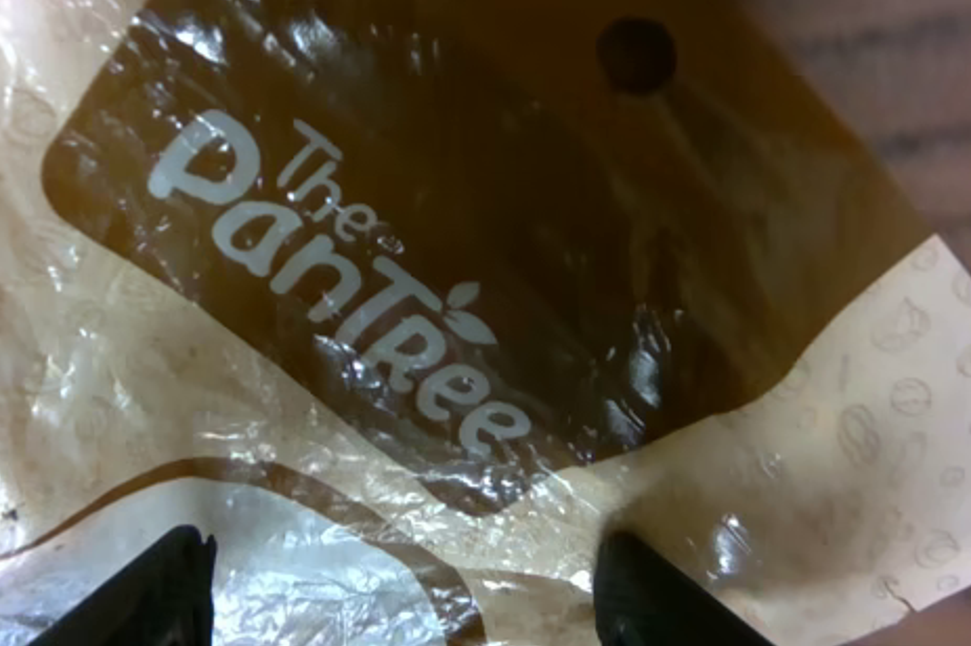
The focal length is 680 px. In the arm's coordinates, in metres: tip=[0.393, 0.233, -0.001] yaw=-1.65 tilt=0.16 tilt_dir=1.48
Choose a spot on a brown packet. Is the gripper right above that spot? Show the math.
Brown packet: at (584, 296)
Going straight down, the gripper lands at: (422, 557)
Error right in the picture ~ 0.019 m
Error up in the picture ~ 0.040 m
Picture right, in the arm's axes = (cos(yaw), sin(yaw)) = (cos(-1.65), sin(-1.65)) = (-0.079, -0.997)
Picture up, in the arm's axes = (-sin(yaw), cos(yaw)) = (0.997, -0.079)
Move = error right * picture right + error up * picture up = 0.019 * (-0.079, -0.997) + 0.040 * (0.997, -0.079) = (0.038, -0.022) m
New position = tip + move = (0.393, 0.233) + (0.038, -0.022) = (0.431, 0.211) m
Distance to move = sqrt(0.038**2 + (-0.022)**2) = 0.044 m
Lined up (within 0.02 m)? 0.044 >= 0.02, so no
